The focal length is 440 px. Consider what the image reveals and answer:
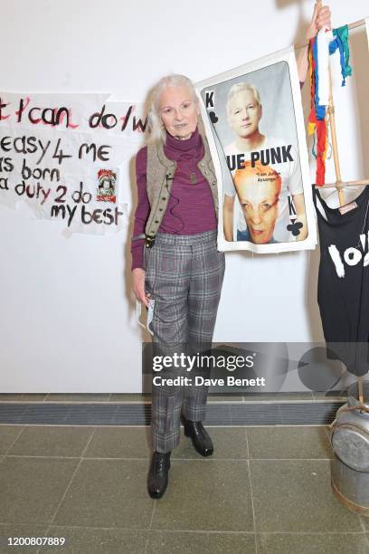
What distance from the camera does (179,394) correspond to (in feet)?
5.54

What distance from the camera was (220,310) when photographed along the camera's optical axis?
2229 millimetres

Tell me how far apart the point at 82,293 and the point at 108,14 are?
1276 millimetres

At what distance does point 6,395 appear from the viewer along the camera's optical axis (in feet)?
7.88

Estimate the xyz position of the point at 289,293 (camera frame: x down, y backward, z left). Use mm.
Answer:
(82, -2186, -519)

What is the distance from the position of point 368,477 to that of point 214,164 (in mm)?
1191

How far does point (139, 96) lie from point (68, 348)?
1.30 metres

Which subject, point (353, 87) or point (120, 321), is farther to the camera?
point (120, 321)

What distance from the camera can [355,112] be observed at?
1.94 meters

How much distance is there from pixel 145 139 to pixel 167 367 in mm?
1042

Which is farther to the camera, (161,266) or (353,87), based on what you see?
(353,87)

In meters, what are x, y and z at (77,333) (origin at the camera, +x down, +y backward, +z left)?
(0.29, -2.30, 0.56)

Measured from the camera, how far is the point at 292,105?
149cm

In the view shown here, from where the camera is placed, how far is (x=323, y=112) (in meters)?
1.45

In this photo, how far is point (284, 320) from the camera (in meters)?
2.22

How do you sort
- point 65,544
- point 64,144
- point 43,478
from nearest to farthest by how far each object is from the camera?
point 65,544, point 43,478, point 64,144

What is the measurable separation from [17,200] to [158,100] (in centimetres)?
98

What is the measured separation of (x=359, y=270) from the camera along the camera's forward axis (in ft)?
4.84

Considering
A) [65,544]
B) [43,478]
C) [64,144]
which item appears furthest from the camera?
[64,144]

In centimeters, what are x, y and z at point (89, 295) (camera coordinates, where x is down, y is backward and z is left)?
(9, -225, 48)

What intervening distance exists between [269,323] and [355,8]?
143 centimetres

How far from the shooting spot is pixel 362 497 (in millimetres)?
1481
